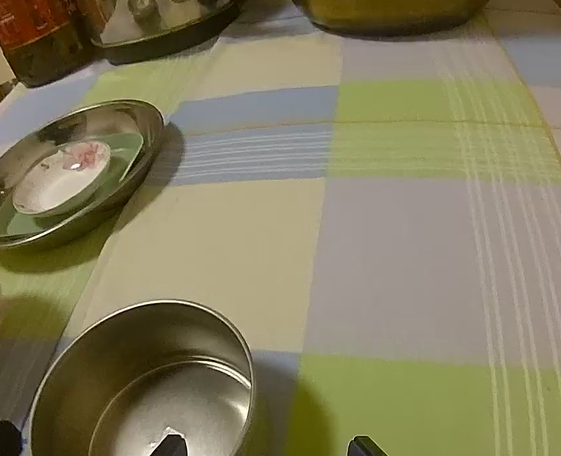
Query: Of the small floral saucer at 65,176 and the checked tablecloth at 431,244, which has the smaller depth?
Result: Checking the small floral saucer at 65,176 against the checked tablecloth at 431,244, the one with less depth is the checked tablecloth.
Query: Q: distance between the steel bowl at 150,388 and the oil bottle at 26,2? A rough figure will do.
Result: The distance of the steel bowl at 150,388 from the oil bottle at 26,2 is about 66 centimetres.
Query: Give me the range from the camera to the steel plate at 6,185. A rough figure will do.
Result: From the viewpoint of this photo, the steel plate at 6,185 is 45 centimetres away.
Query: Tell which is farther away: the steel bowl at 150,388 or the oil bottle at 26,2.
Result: Given the steel bowl at 150,388 and the oil bottle at 26,2, the farther one from the lens is the oil bottle.
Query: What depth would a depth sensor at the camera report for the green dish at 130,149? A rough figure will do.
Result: The green dish at 130,149 appears at a camera distance of 44 centimetres.
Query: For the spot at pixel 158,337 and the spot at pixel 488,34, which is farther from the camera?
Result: In terms of distance to the camera, between the spot at pixel 158,337 and the spot at pixel 488,34 the larger belongs to the spot at pixel 488,34.
